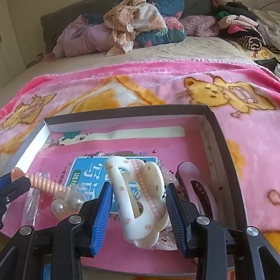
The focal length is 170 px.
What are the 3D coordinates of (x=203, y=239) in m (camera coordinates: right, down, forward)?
(0.029, 0.044, 0.063)

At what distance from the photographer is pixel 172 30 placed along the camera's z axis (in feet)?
2.925

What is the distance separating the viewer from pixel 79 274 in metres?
0.044

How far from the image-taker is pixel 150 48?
0.882 meters

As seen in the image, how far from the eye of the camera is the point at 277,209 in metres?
0.134

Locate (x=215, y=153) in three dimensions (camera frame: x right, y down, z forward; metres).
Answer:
(0.098, 0.017, 0.203)

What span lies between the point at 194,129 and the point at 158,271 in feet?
0.683

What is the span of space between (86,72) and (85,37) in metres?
0.690

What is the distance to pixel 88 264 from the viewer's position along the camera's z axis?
12.9 centimetres

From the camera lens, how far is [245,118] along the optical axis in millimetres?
268

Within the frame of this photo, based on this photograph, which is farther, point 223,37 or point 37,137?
point 223,37

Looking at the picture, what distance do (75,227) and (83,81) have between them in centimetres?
50.6

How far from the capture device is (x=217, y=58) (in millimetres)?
615

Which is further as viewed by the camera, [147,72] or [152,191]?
[147,72]

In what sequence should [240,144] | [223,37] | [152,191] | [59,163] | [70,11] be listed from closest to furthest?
[152,191] < [240,144] < [59,163] < [223,37] < [70,11]

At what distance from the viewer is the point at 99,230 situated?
0.075 metres

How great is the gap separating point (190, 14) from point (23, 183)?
1.857m
